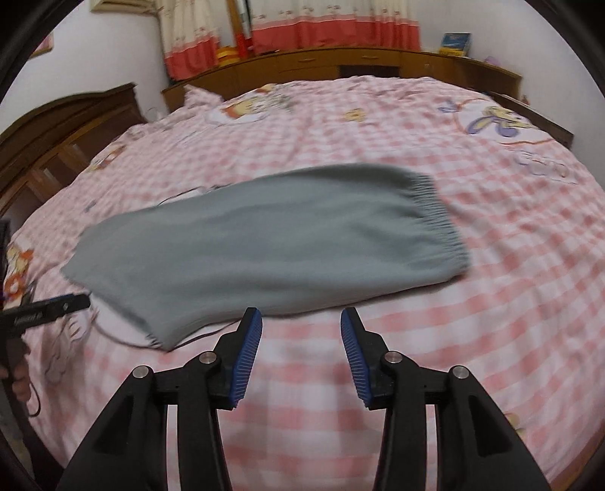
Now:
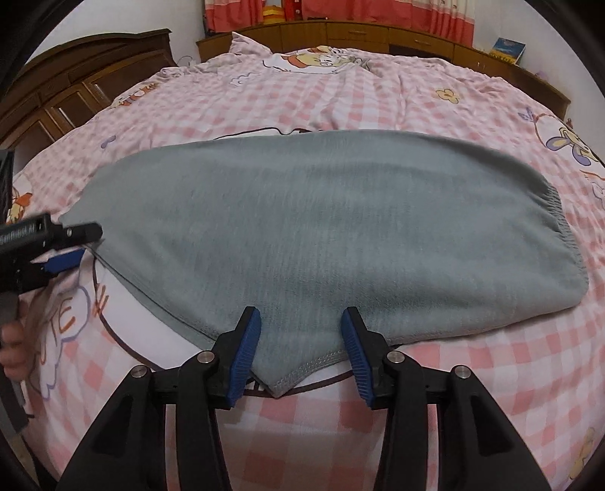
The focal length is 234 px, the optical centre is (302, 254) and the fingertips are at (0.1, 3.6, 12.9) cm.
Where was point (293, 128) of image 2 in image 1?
[211, 186]
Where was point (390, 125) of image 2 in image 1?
[278, 167]
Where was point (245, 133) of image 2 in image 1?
[180, 195]
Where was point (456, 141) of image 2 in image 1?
[323, 168]
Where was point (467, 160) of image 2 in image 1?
[328, 181]
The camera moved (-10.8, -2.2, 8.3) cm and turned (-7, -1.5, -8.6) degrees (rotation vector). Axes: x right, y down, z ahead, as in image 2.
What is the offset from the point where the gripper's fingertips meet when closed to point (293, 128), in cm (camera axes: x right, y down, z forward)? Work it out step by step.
In image 1: (211, 186)
Lens distortion: too large to triangulate
Depth by eye ≈ 25.4 cm
Right of the camera ≈ -1.1 cm
Down from the camera ≈ -15.2 cm
From the fingertips = (right, down, depth) - fingertips = (-1.1, -15.2, 25.4) - (0.1, 3.6, 12.9) = (-1.2, -18.8, 12.5) cm
Between the fingers? no
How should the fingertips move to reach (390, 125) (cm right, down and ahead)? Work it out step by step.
In image 1: (278, 167)
Lens distortion: too large to triangulate
Depth by eye ≈ 23.3 cm
Right of the camera ≈ 10.4 cm
Down from the camera ≈ -15.4 cm
From the fingertips = (right, down, depth) - fingertips = (10.4, -15.4, 23.3) - (0.1, 3.6, 12.9) = (10.3, -19.0, 10.4) cm
Between the fingers? no
